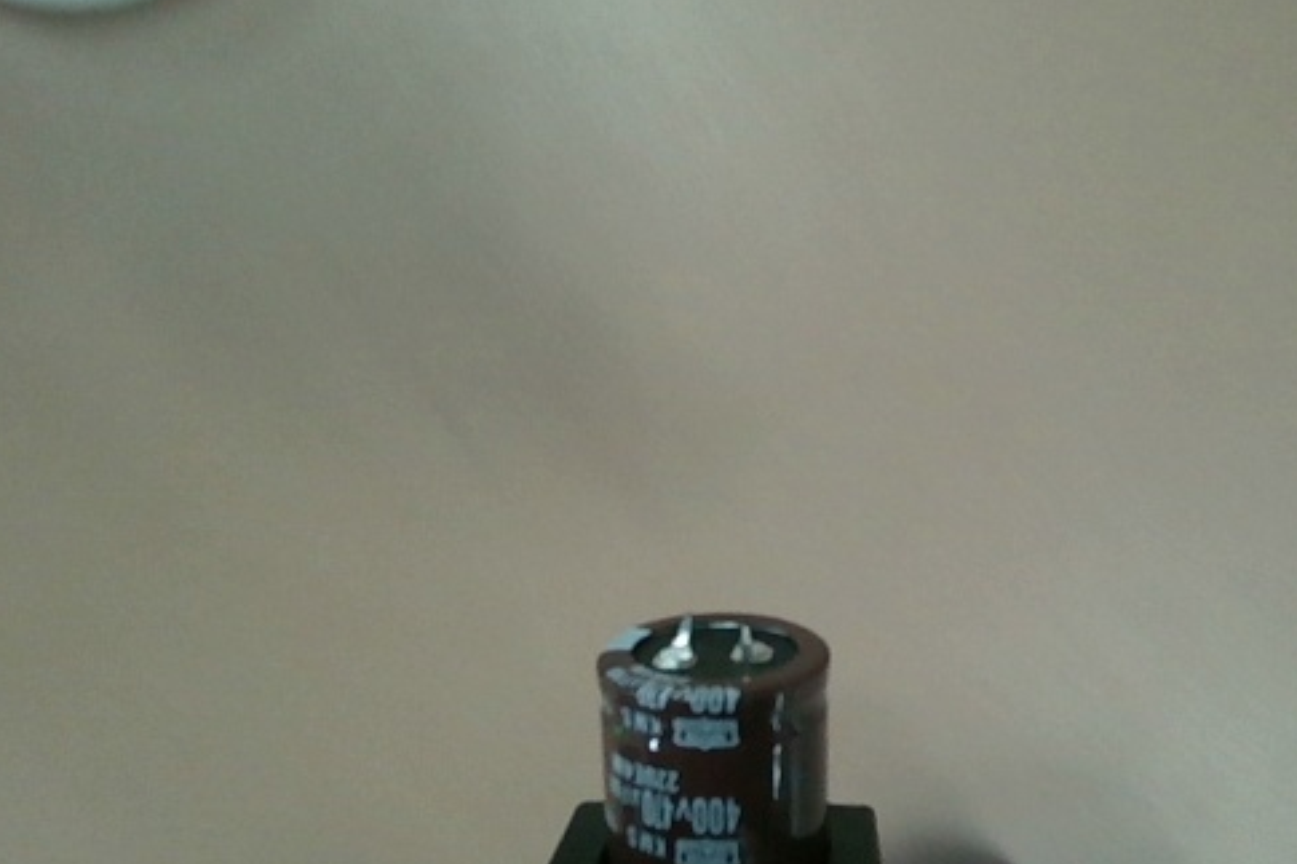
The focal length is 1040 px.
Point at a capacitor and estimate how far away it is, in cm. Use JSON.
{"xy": [710, 696], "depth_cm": 12.1}
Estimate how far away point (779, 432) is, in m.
0.317
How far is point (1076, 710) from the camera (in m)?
0.319
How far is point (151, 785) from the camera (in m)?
0.339
